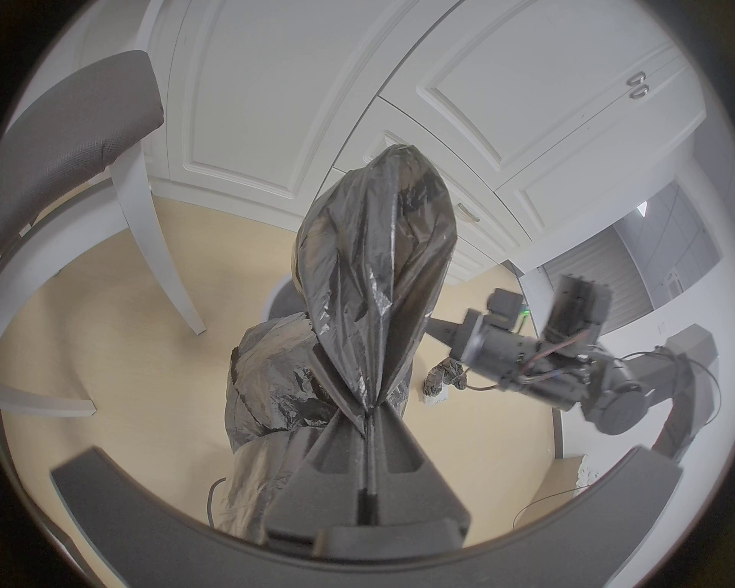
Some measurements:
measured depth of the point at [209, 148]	30.1 cm
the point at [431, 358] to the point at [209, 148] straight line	90.6 cm
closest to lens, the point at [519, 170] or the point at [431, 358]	the point at [519, 170]
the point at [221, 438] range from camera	28.9 cm
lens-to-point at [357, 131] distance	33.1 cm
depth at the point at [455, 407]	66.1 cm
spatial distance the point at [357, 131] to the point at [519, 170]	42.7 cm
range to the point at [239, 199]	44.8 cm
